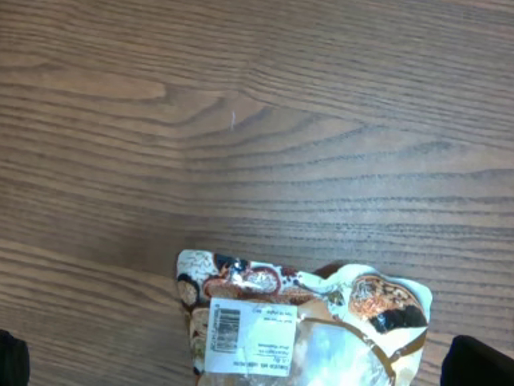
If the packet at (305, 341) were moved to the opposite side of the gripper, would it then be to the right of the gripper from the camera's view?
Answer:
no
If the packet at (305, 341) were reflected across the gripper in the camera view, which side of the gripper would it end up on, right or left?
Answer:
left
